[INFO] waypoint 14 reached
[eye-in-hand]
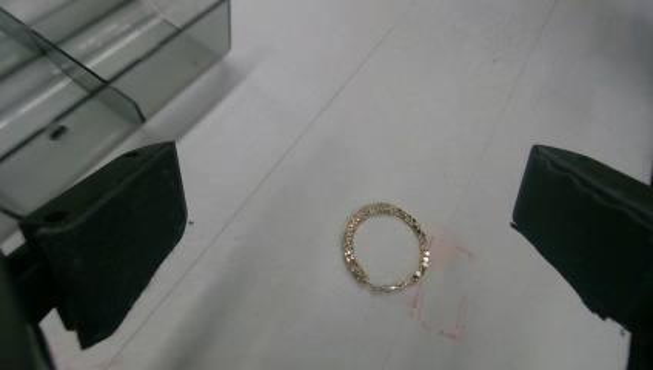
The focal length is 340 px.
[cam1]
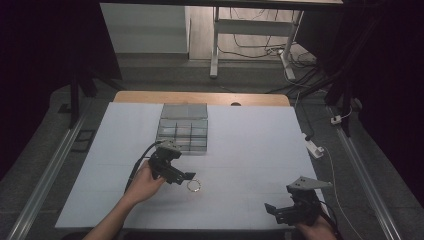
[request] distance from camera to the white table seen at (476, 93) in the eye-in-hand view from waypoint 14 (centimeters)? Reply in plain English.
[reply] It's roughly 21.9 centimeters from the lens.
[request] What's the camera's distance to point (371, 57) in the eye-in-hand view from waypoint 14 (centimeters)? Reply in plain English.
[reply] Its depth is about 21.1 centimeters.
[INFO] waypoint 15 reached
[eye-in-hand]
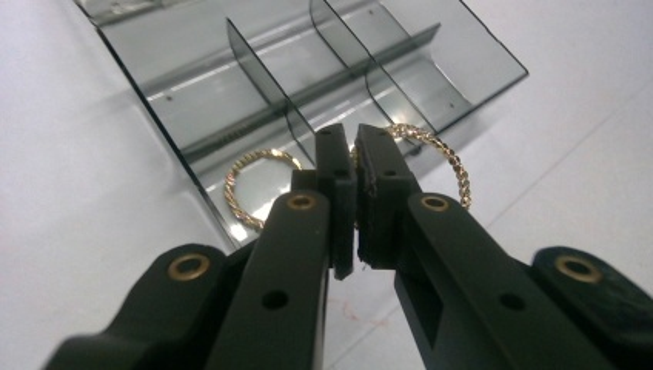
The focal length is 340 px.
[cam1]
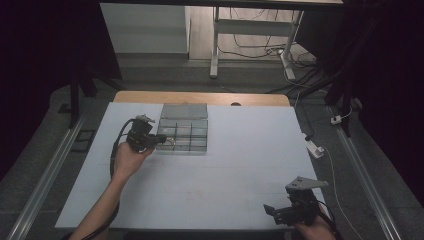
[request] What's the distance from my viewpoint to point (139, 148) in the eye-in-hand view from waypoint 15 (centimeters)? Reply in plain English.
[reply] Roughly 17.2 centimeters.
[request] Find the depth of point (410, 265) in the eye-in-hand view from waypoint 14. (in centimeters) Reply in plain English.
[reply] That's 16.2 centimeters.
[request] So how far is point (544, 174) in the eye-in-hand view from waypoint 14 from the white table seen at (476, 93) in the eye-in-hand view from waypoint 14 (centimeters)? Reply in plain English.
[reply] Straight line: 16.2 centimeters.
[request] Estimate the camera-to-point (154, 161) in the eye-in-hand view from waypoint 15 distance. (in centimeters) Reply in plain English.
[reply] The depth is 17.1 centimeters.
